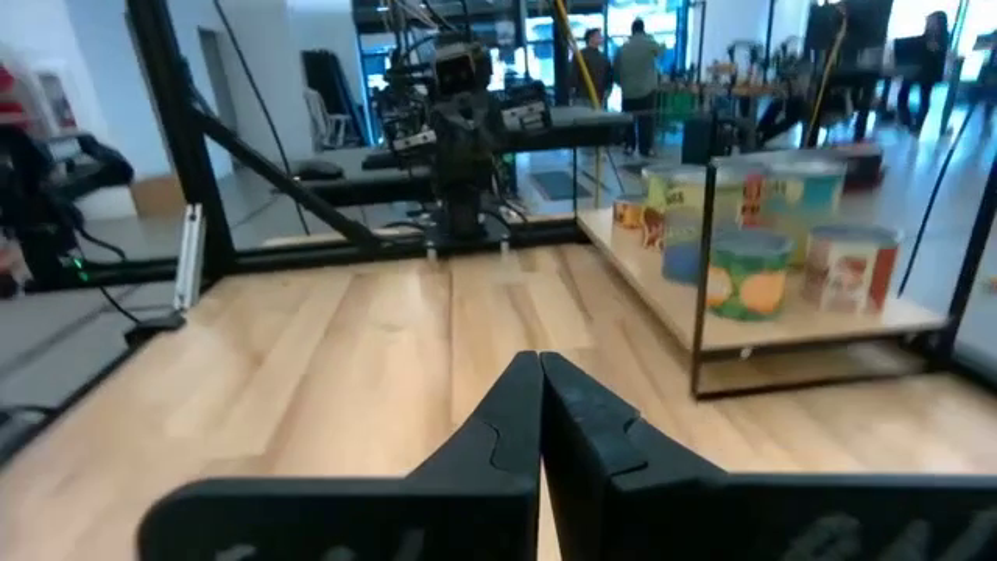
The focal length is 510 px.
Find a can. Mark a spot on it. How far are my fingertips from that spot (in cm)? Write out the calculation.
Where the fingertips would meet: pixel (545, 369), depth ≈ 10.9 cm
Can: pixel (849, 248), depth ≈ 38.8 cm
Forward = object depth - fingertip depth = 38.8 - 10.9 = 27.9 cm
Right of the fingertips ≈ 26.4 cm
Down from the fingertips ≈ -4.6 cm
Distance = √(forward² + right² + down²) = √(27.9² + 26.4² + (-4.6)²) = 38.7 cm
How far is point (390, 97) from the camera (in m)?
0.549
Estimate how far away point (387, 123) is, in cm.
54.7
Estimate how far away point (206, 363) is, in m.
0.496
